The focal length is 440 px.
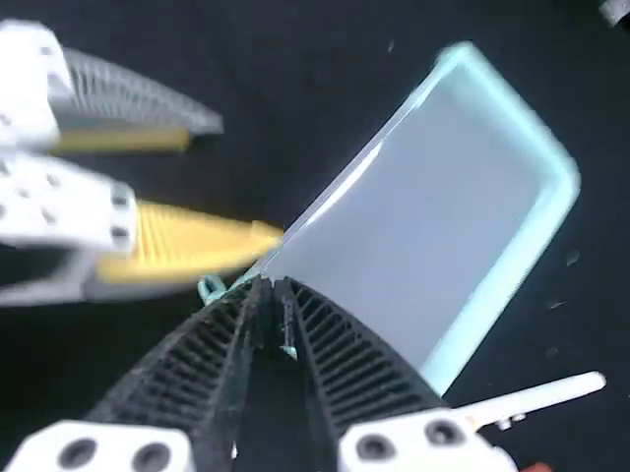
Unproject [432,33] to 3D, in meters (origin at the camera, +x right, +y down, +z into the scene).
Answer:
(0.071, -0.130, 0.285)

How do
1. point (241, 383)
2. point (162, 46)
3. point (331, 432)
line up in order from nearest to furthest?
point (331, 432) → point (241, 383) → point (162, 46)

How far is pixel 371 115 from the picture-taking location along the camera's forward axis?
0.265 m

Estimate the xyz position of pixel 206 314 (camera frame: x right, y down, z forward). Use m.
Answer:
(-0.029, 0.020, 0.114)

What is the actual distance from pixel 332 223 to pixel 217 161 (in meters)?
0.071

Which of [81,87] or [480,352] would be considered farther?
[480,352]

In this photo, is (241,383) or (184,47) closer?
(241,383)

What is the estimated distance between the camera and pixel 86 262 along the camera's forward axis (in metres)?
0.113

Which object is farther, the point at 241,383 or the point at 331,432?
the point at 241,383

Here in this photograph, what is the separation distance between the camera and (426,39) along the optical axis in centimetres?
28.3

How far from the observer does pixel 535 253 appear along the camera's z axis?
274 mm

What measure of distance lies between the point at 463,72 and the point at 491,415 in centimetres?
20.8

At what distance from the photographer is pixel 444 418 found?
0.261 ft

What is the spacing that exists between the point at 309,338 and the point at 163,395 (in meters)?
0.035

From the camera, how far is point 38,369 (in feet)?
0.682

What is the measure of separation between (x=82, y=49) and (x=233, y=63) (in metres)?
0.079

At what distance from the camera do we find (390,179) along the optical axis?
0.259 meters

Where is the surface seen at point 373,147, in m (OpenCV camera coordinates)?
(0.031, -0.052, 0.261)

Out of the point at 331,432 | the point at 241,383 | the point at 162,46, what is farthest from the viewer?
the point at 162,46

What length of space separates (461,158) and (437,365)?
124mm

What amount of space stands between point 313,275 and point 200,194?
7.5 centimetres

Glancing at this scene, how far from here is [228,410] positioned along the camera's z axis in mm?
99

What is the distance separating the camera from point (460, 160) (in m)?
0.273
